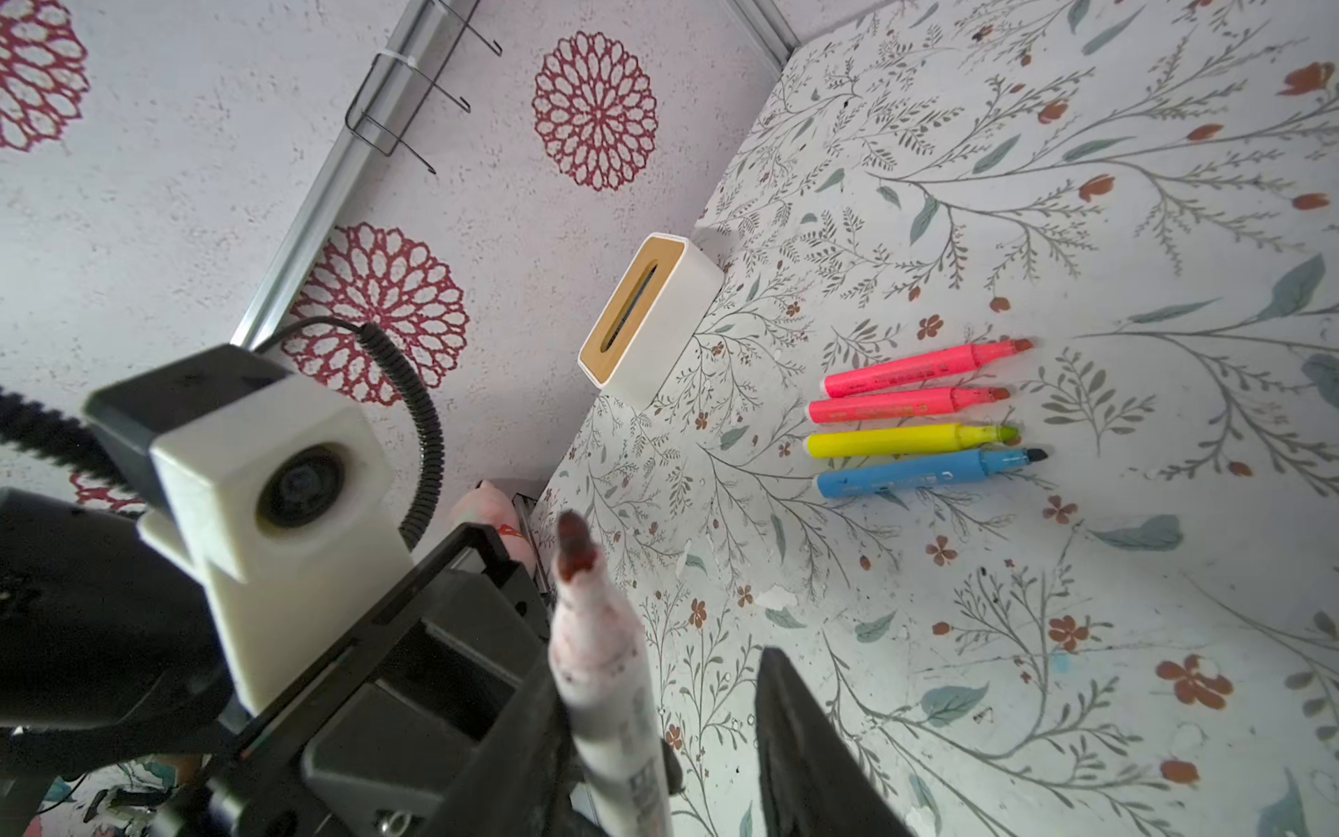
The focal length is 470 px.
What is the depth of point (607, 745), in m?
0.07
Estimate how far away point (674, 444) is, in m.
0.47
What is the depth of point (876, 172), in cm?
40.4
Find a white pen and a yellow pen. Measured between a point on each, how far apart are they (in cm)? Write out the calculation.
White pen: pixel (602, 689), depth ≈ 6.9 cm
Yellow pen: pixel (909, 440), depth ≈ 27.3 cm
Offset in the image plane ≈ 15.3 cm
Depth offset = 27.3 - 6.9 = 20.4 cm
Straight-line distance = √(offset in the image plane² + depth offset²) = √(15.3² + 20.4²) = 25.5 cm
